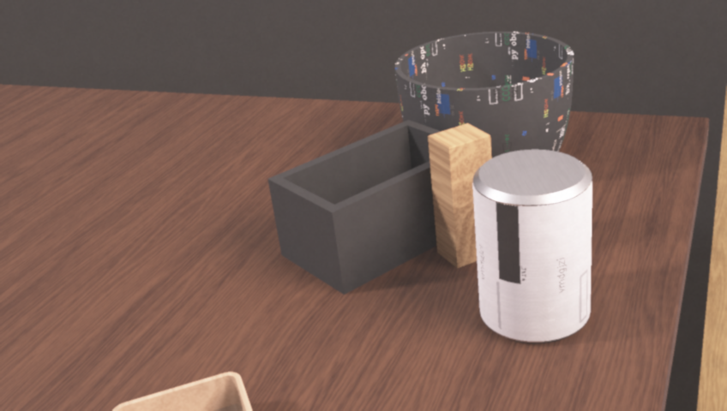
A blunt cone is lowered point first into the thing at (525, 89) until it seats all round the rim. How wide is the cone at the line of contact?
15 cm
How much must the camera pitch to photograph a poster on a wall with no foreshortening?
28 deg
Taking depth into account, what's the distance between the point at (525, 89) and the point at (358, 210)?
19 cm
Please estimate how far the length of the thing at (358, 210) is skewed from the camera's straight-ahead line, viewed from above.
55 deg
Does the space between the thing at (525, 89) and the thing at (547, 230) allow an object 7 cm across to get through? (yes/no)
yes
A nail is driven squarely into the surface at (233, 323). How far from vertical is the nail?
0 deg
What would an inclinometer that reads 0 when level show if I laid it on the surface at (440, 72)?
86 deg
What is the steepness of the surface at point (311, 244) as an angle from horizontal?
90 deg
